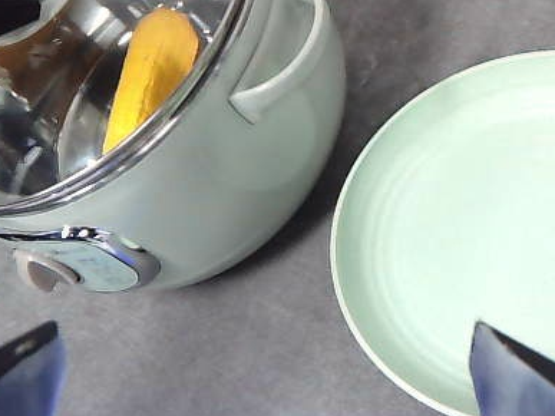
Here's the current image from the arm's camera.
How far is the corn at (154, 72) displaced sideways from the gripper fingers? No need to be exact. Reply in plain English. 71mm to the left, roughly.
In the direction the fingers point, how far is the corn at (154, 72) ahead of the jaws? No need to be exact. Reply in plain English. About 297mm.
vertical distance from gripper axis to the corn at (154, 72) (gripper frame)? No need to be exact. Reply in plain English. Should be 8mm up.
